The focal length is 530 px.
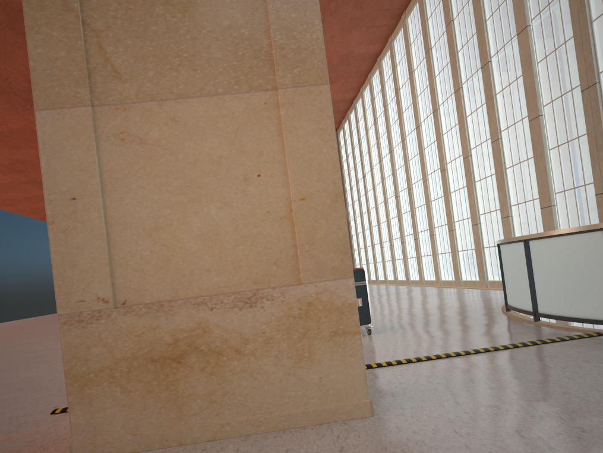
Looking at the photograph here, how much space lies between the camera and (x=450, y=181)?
30.1 meters

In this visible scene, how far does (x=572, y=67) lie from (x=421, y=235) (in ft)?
61.0

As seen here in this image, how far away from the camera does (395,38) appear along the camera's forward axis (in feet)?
122

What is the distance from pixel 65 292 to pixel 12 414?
12.7ft

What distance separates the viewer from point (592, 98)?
17.4m

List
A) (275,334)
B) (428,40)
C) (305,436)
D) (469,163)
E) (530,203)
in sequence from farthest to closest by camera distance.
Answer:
(428,40)
(469,163)
(530,203)
(275,334)
(305,436)

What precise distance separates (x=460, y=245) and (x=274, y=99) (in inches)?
1017

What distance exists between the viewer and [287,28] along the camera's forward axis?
571cm

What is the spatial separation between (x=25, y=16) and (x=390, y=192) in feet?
126

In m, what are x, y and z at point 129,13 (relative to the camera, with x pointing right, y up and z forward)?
(-1.78, 2.19, 5.60)

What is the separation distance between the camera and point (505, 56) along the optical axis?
74.9ft

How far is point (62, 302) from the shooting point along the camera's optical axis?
521 centimetres

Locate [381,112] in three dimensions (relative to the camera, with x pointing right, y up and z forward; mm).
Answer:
(6404, 9054, 42677)

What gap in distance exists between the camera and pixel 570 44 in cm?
1857

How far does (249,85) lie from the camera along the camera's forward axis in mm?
5638

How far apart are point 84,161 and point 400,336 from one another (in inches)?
297

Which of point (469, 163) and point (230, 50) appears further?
point (469, 163)

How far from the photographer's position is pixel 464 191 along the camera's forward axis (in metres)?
28.3

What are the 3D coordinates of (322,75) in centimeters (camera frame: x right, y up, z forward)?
(23, 159, 569)

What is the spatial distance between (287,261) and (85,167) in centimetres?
226

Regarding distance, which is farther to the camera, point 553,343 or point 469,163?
point 469,163

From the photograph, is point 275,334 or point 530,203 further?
point 530,203

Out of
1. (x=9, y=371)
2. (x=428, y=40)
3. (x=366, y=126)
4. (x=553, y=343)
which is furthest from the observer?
(x=366, y=126)
